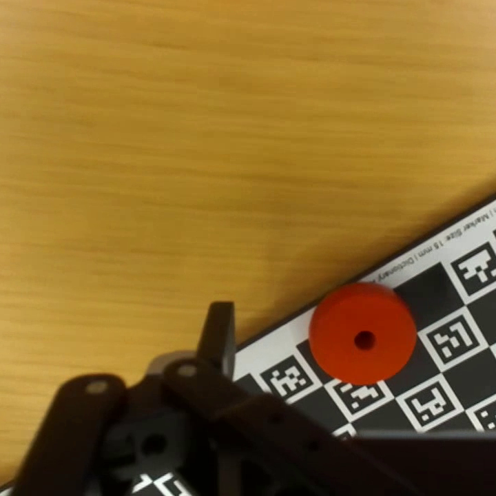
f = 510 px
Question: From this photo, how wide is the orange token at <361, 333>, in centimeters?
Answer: The real-world width of the orange token at <361, 333> is close to 3.7 cm.

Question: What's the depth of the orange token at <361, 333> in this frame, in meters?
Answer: The orange token at <361, 333> appears at a camera distance of 0.181 m.

